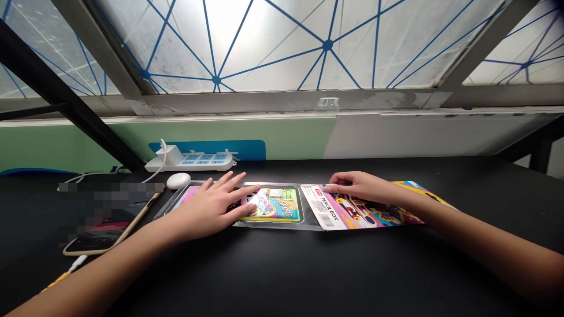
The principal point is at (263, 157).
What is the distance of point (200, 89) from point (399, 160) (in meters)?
0.626

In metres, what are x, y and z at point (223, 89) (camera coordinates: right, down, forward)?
(-0.105, -0.238, 0.367)

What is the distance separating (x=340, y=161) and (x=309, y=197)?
252mm

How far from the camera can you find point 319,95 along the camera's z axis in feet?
1.269

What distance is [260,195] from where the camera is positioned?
0.272m

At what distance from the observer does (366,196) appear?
0.243 meters

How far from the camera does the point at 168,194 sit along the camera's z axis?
0.327 metres

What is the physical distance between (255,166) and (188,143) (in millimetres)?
227

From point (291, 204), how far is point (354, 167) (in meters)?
0.311

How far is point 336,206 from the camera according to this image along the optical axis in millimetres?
253

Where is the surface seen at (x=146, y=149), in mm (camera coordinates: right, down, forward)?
(-358, -32, 425)

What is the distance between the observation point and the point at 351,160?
0.440 m

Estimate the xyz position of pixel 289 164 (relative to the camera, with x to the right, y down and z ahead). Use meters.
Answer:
(0.089, 0.035, 0.483)

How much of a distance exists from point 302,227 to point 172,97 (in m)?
0.500

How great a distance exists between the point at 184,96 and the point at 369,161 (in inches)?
23.50

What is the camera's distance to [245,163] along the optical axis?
503 mm

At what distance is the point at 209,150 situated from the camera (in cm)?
43.2

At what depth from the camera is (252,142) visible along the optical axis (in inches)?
16.28
